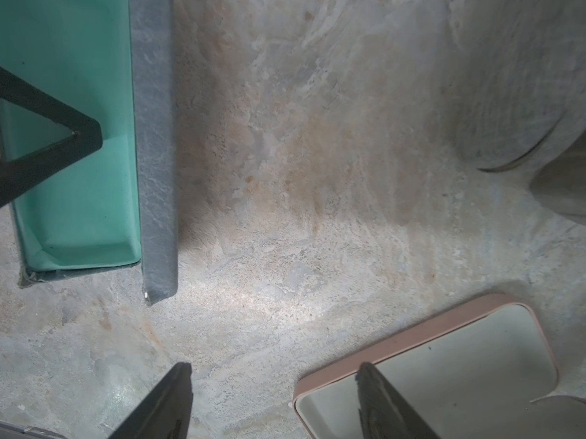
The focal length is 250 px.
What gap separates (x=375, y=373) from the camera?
8.5 centimetres

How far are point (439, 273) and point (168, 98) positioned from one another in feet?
0.611

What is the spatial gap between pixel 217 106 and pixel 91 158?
8.7cm

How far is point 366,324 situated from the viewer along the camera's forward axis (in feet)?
0.593

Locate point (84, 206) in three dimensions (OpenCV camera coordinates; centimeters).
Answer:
(-13.9, -0.8, 15.4)

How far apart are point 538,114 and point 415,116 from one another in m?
0.063

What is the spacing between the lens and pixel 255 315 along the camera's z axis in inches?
7.35

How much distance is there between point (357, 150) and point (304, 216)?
2.05 inches

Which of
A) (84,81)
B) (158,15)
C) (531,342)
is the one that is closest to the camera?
(158,15)

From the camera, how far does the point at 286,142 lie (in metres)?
0.164

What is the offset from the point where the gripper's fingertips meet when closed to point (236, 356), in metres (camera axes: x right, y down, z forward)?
(-0.039, 0.050, 0.101)

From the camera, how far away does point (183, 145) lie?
0.169m

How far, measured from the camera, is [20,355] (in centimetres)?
21.4

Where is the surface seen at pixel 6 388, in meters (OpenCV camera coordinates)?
(-0.293, 0.161, 0.223)

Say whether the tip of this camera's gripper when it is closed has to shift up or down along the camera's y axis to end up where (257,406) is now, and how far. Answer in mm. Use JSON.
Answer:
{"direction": "down", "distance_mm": 93}

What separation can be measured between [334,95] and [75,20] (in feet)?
0.497

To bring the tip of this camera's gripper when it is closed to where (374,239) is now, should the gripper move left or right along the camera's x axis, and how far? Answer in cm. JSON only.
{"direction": "right", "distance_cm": 6.1}

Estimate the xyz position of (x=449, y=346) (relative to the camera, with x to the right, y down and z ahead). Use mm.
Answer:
(106, 82, 175)

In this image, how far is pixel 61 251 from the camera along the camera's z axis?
0.145m

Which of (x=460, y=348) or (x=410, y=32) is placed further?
(x=460, y=348)

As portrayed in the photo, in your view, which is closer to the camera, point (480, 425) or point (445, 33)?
point (445, 33)

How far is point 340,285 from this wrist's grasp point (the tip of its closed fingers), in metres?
0.094

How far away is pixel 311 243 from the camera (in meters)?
0.174

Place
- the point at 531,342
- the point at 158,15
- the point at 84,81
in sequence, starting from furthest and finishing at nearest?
the point at 531,342
the point at 84,81
the point at 158,15

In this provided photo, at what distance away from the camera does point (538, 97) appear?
0.098m

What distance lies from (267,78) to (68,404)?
1.082ft
